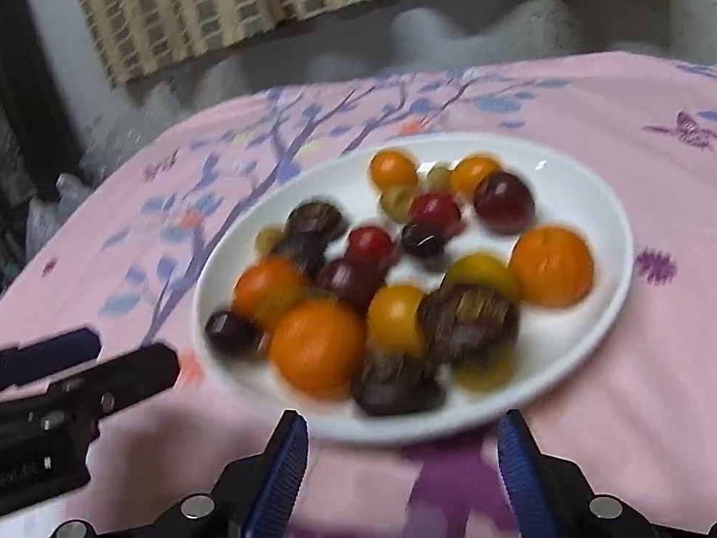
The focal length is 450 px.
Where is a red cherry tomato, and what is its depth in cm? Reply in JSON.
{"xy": [435, 209], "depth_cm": 26.7}
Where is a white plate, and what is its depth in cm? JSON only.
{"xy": [569, 192], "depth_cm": 26.8}
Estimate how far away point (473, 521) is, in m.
0.164
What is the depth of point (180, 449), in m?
0.214
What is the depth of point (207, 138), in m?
0.541
